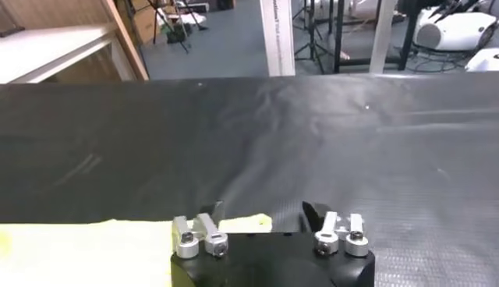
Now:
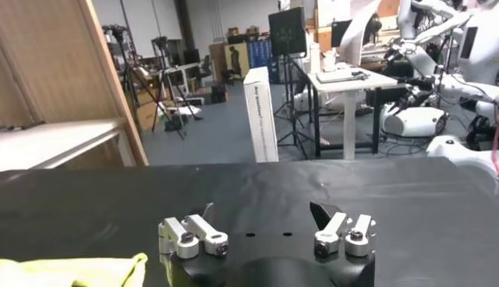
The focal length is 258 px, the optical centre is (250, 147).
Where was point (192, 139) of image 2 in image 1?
[197, 51]
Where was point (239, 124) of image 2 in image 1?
[249, 35]
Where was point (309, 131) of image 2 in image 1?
[328, 43]
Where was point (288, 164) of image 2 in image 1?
[318, 78]
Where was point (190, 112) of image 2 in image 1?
[194, 21]
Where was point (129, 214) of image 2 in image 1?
[117, 141]
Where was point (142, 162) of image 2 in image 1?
[141, 76]
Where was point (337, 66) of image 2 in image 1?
out of view
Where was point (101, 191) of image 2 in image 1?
[85, 111]
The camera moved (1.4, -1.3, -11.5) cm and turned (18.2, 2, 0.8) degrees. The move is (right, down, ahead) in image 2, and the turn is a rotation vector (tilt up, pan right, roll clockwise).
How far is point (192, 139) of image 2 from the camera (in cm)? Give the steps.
Match in image 1: (197, 51)
Lens distortion: small
Without the rotation = (197, 51) rotated by (-18.2, -2, -0.8) degrees = (190, 137)
Disparity in x = 190 - 192 = -2 px, too small to triangulate
Depth ≈ 333.4 cm
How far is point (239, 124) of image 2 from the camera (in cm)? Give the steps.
Match in image 1: (249, 35)
Lens distortion: small
Without the rotation = (249, 35) rotated by (-18.2, -2, -0.8) degrees = (239, 123)
Disparity in y = 123 - 124 = -1 px, too small to triangulate
Depth ≈ 363.3 cm
